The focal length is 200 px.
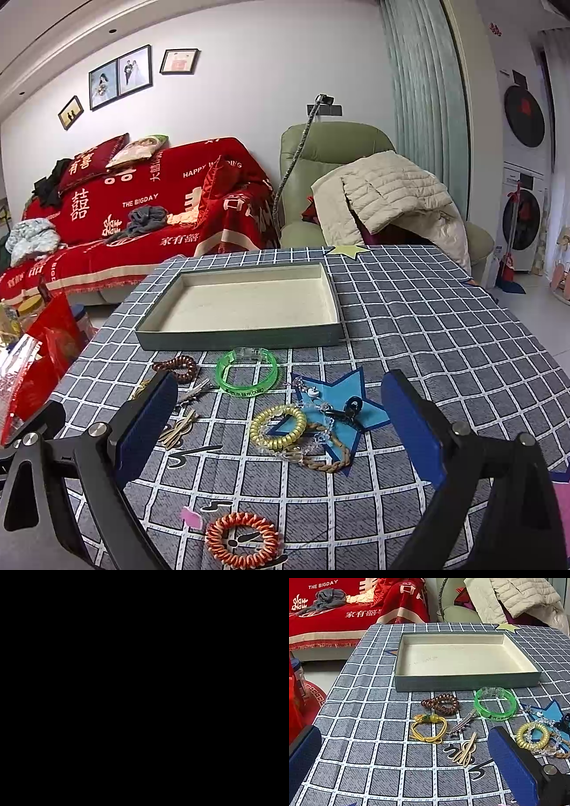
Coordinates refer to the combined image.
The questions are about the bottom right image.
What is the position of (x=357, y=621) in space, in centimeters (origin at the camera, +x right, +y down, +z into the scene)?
(-44.2, -43.2, 111.7)

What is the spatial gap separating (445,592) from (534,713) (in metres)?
1.18

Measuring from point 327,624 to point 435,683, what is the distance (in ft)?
3.60

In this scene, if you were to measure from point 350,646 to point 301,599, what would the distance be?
92.9 centimetres

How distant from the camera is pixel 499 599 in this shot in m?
0.86

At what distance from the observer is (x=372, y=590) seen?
55.60 inches

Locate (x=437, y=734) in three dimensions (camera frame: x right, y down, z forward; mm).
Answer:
(12, 62, 282)

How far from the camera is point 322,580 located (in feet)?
4.61

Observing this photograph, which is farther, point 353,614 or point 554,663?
point 353,614

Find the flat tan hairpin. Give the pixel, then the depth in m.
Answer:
(466,751), 0.257 m

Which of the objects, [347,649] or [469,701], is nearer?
[469,701]

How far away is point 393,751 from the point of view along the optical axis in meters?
0.26

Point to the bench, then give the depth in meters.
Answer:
(369, 787), 0.209 meters

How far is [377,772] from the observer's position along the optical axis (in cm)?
22.7

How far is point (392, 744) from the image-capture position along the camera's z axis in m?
0.26

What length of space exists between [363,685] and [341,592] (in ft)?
4.63

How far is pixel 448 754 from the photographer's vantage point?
255 millimetres

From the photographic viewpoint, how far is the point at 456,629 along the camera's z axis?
0.62 meters

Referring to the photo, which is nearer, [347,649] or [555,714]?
[555,714]
